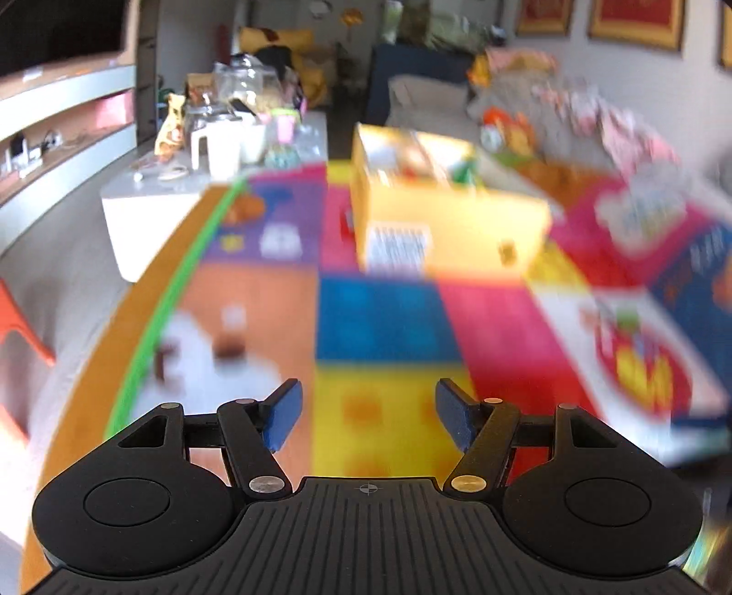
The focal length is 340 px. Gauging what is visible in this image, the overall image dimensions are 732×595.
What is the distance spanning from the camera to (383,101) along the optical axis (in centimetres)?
209.2

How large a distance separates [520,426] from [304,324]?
0.162 meters

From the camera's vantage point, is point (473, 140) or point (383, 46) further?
point (383, 46)

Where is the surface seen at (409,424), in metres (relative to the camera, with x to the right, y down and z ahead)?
(0.023, 0.065, 0.175)

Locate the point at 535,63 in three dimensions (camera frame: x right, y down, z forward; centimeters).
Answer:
(95.9, -135.5, 141.8)

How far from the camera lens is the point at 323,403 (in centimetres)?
17.9

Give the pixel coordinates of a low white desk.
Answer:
[151, 192]

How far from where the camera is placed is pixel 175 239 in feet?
0.933

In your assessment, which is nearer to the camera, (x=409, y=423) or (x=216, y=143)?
(x=409, y=423)

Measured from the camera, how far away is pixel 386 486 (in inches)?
2.40

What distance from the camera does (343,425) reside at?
0.557 ft

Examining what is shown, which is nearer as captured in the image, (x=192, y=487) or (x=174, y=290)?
(x=192, y=487)

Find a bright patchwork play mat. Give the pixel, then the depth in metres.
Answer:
(384, 321), 0.236 metres

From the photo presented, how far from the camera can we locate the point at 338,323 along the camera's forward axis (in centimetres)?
22.8

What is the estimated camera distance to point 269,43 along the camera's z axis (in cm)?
203.9

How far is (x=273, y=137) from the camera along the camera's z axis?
2.838 feet

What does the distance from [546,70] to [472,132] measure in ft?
2.667

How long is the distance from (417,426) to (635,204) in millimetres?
445

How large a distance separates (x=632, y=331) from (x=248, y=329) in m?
0.345
